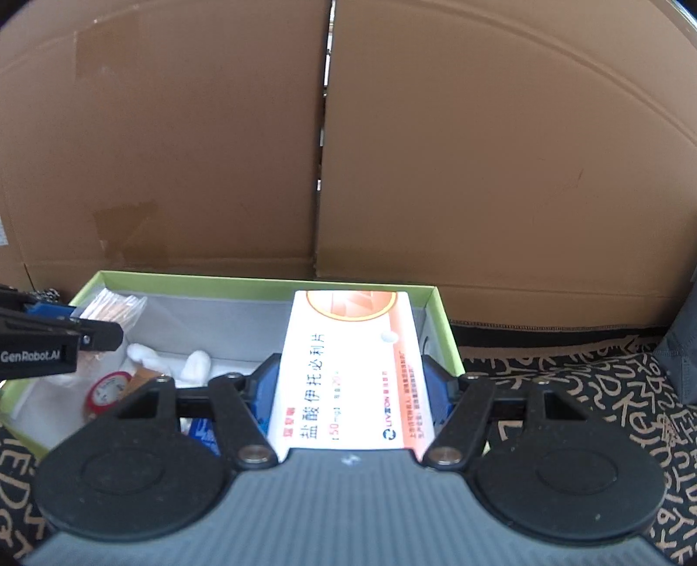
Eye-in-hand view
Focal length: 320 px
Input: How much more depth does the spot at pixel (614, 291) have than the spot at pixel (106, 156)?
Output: about 3.9 inches
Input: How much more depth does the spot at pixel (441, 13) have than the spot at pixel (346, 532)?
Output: about 4.4 inches
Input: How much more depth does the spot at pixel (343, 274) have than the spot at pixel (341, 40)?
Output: about 3.6 inches
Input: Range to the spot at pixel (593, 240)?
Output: about 9.7 inches
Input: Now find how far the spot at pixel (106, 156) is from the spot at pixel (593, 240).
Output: about 17.2 inches
